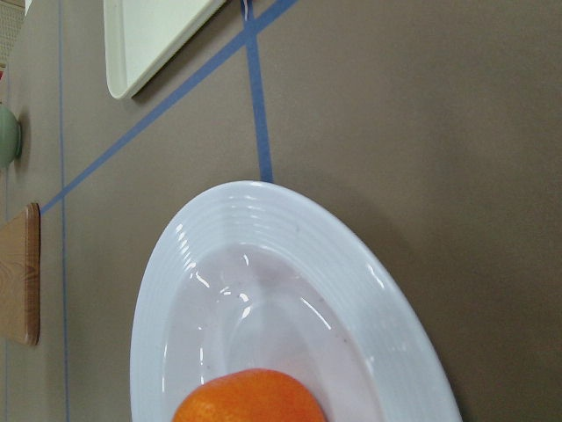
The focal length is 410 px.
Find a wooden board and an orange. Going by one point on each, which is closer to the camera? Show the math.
Wooden board: pixel (20, 237), depth ~ 64.8 cm
Orange: pixel (256, 395), depth ~ 17.3 cm
Compare the depths: 17.3 < 64.8
Closer to the camera: orange
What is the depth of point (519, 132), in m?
0.136
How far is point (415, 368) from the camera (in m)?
0.123
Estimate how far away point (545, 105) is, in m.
0.130
